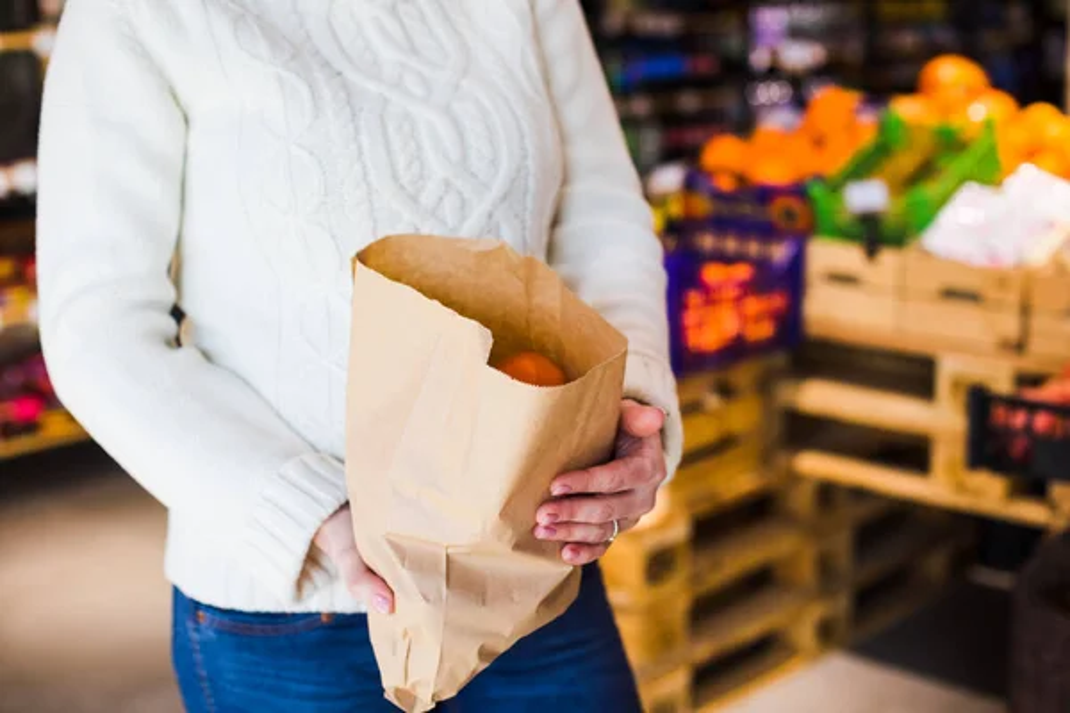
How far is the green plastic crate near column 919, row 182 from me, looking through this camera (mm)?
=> 3810 mm.
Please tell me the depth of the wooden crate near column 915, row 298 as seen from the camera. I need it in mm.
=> 3537 mm.
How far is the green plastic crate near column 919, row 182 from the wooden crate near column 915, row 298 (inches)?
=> 13.7 in.
